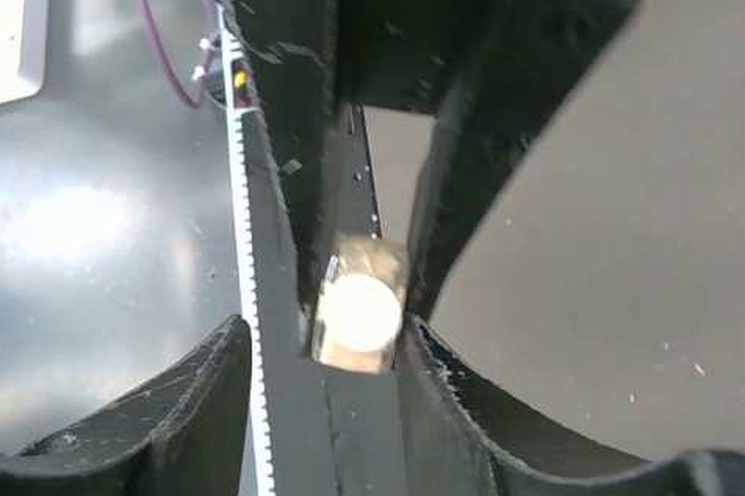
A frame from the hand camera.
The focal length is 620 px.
I'm about to grab the white cap at x=362, y=316. How wide is it? Measure in millimeters. Tell me briefly.
Answer:
Around 17 mm across.
Distance of the white cap at x=362, y=316 from the lens? Measure in millimeters. Tell me briefly.
Answer:
About 124 mm.
